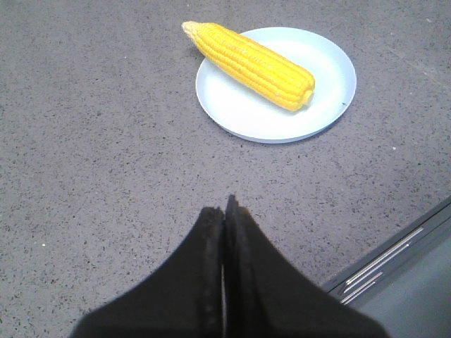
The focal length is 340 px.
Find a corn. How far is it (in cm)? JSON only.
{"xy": [277, 79], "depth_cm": 36.3}
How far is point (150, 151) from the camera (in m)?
0.38
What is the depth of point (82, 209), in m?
0.35
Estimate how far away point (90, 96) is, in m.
0.44
